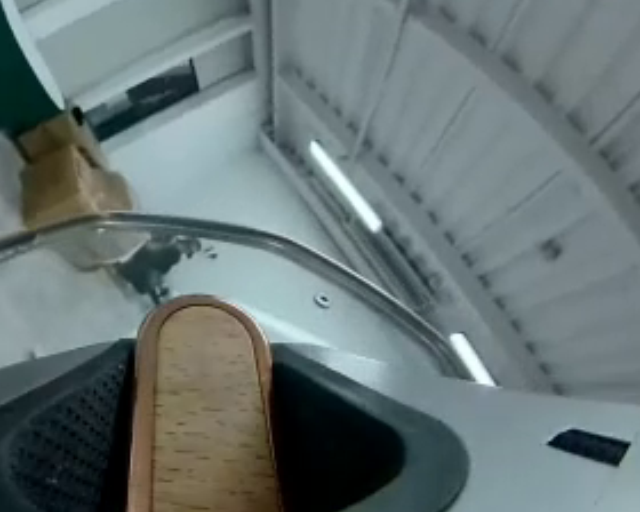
(1) Tell me: pixel <264, 158> or pixel <398, 232>, which is nearer the camera?
Solution: Pixel <398, 232>.
(2) What distance separates pixel <257, 14> from the camera?
Solution: 3.03 metres.
(3) What's the straight distance from pixel <398, 232> over to pixel <206, 124>?
Solution: 2.63 metres.
(4) Pixel <145, 33> is how far from the camera?
Solution: 2.46 metres.
(5) Tell me the distance from the viewpoint to pixel <206, 124>.
Solution: 3.95 metres.
